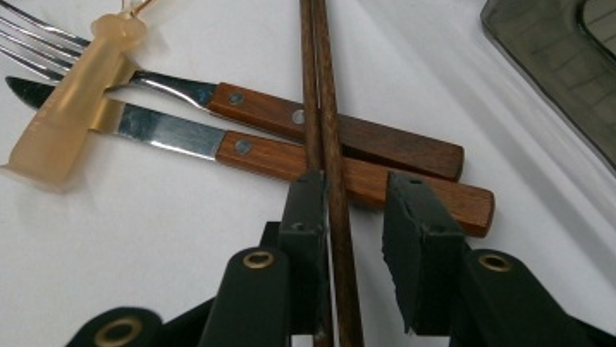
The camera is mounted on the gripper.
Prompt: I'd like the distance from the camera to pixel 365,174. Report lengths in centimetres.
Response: 12.8 cm

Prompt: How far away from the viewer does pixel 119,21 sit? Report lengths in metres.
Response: 0.164 m

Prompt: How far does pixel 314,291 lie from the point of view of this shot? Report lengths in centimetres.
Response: 7.1 cm

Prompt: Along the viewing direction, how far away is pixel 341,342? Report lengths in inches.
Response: 3.2 in

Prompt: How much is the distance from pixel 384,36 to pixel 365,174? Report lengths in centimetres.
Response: 7.0 cm

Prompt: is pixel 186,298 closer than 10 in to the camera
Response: yes

